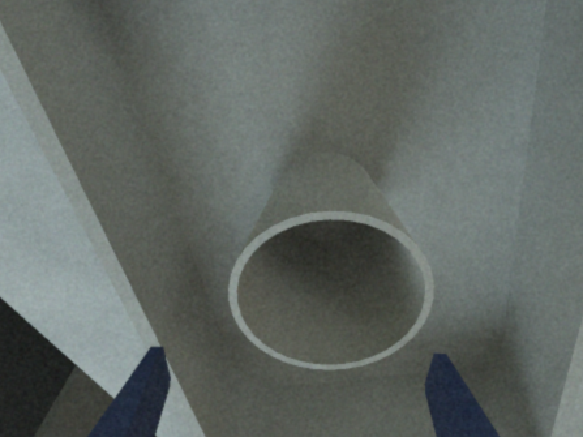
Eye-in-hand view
The estimated depth of the cup @ (329, 270) from the camera is 20.9 cm.
The estimated depth of the bin @ (378, 75) from the camera is 19.0 cm.
The estimated depth of the spot at pixel (399, 9) from the camera is 17.8 cm.
The estimated depth of the spot at pixel (544, 29) from the camera is 17.8 cm.
